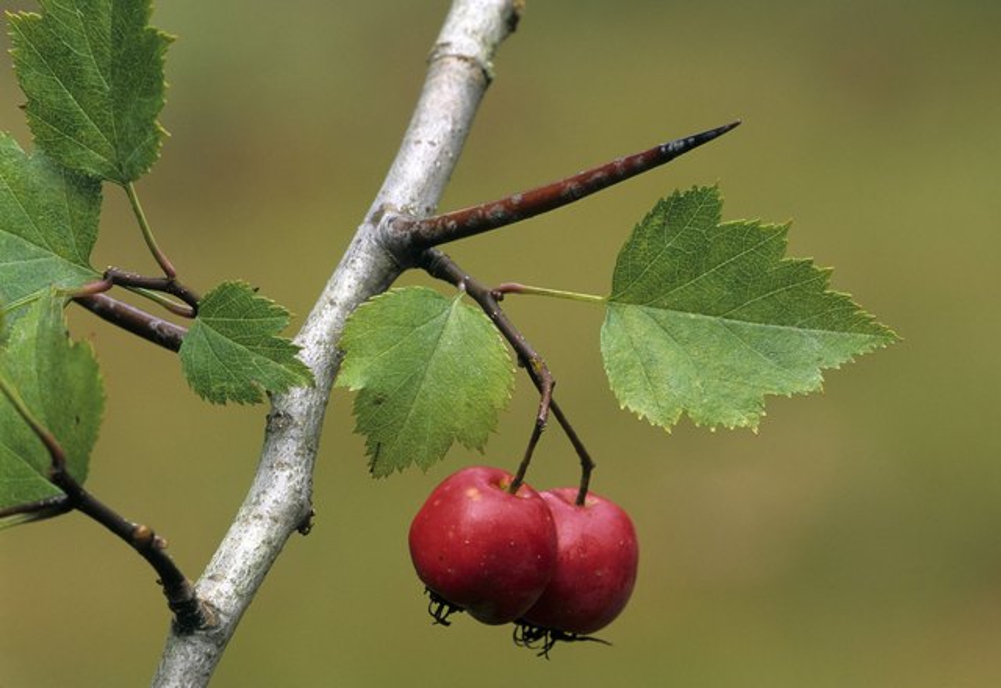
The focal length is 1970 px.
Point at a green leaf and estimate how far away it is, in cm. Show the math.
Location: (720, 316)
Edges: (610, 301), (892, 341)
Span in the image = √((892 − 610)² + (341 − 301)²) = 285 px
Actual span ≈ 2.9 cm
Distance from the camera = focal length × actual span / span in the image = 1970 × 2.9 / 285 = 20.0 cm
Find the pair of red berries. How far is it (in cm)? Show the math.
Location: (524, 554)
Edges: (412, 524), (634, 582)
Span in the image = √((634 − 412)² + (582 − 524)²) = 229 px
Actual span ≈ 2.5 cm
Distance from the camera = focal length × actual span / span in the image = 1970 × 2.5 / 229 = 21.5 cm
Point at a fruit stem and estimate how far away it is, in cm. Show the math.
Location: (526, 361)
Edges: (435, 249), (585, 496)
Span in the image = √((585 − 435)² + (496 − 249)²) = 289 px
Actual span ≈ 2.9 cm
Distance from the camera = focal length × actual span / span in the image = 1970 × 2.9 / 289 = 19.8 cm
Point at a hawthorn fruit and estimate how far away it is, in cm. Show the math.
Location: (484, 544)
Edges: (451, 476), (518, 616)
Span in the image = √((518 − 451)² + (616 − 476)²) = 155 px
Actual span ≈ 1.7 cm
Distance from the camera = focal length × actual span / span in the image = 1970 × 1.7 / 155 = 21.6 cm
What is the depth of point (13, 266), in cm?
19.3
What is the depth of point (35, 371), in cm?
16.7
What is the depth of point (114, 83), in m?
0.19
